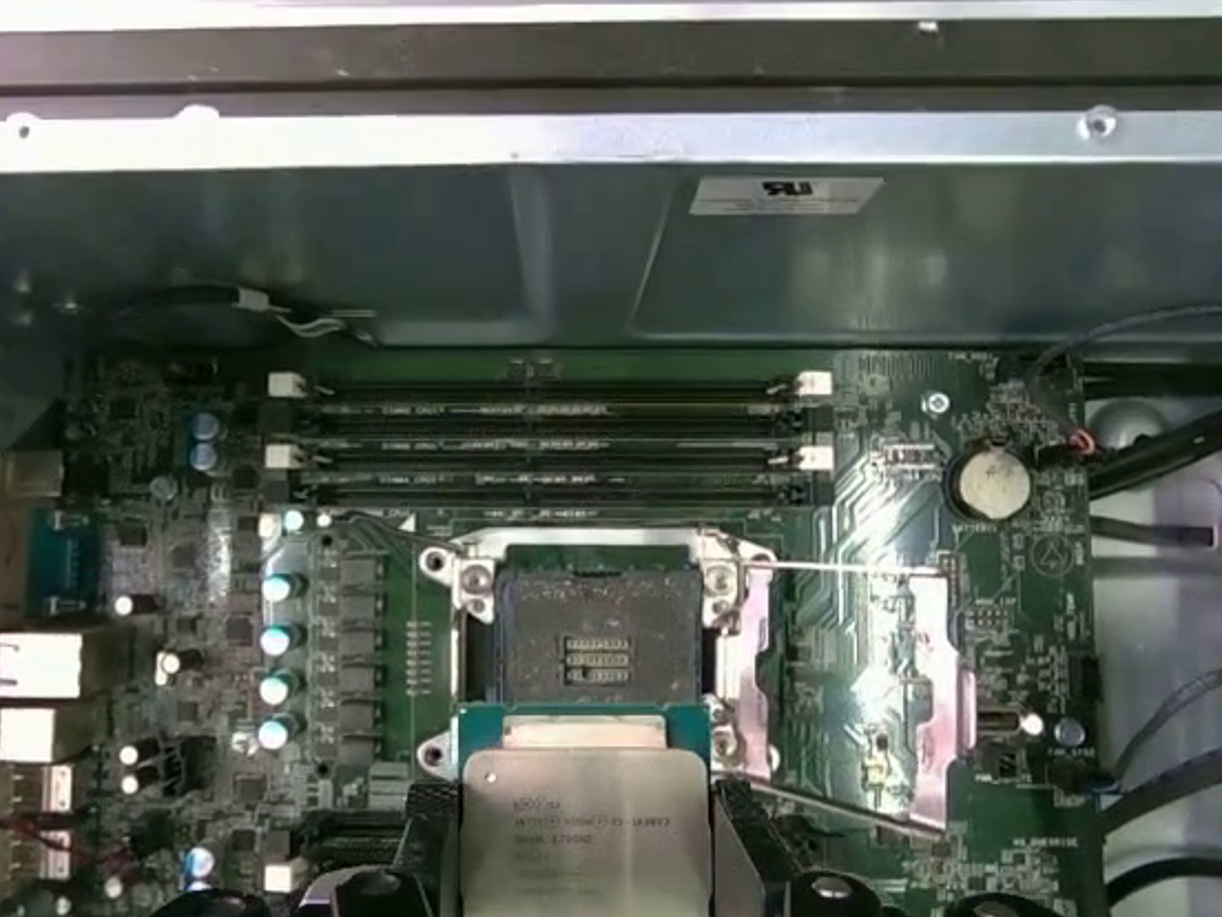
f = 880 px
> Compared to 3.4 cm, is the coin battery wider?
nope
